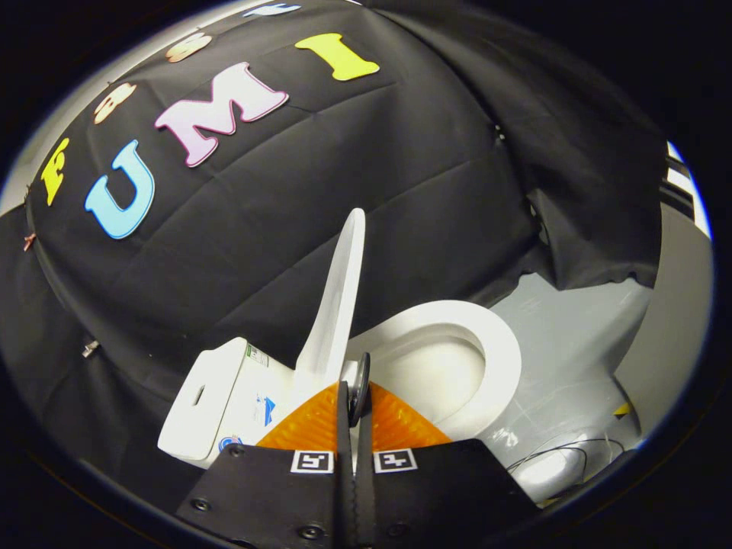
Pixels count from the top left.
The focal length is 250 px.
<question>whats closer to the camera pixel (x=470, y=279) or the tank at (x=218, y=400)</question>
<answer>The tank at (x=218, y=400)</answer>
<question>How far does the camera sit from the seat at (x=496, y=358)? (Unit: mm) Roughly is fine.</question>
<answer>Approximately 339mm</answer>
<question>Can you tell how far pixel (x=233, y=290) is from the camera? (Unit: mm) Roughly is fine.</question>
<answer>Approximately 682mm</answer>
<question>Is it pixel (x=370, y=171) or pixel (x=483, y=197) that's closer to the camera?</question>
<answer>Pixel (x=370, y=171)</answer>
<question>camera to pixel (x=351, y=140) distance pls
(Unit: mm) Roughly is fine.</question>
<answer>Approximately 602mm</answer>
<question>Pixel (x=557, y=361) vs pixel (x=460, y=147): is the first one nearer the camera? Return a boolean.</question>
<answer>True</answer>
